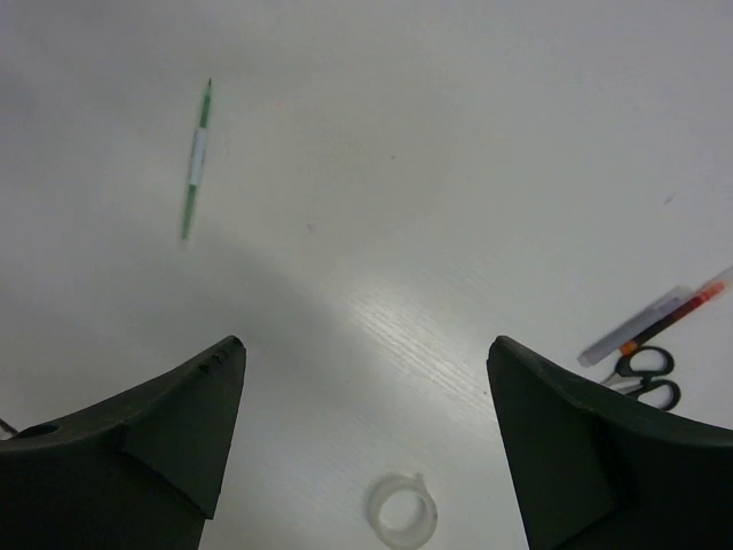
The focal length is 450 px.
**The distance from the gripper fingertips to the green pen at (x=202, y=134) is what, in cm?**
It's 29.5 cm.

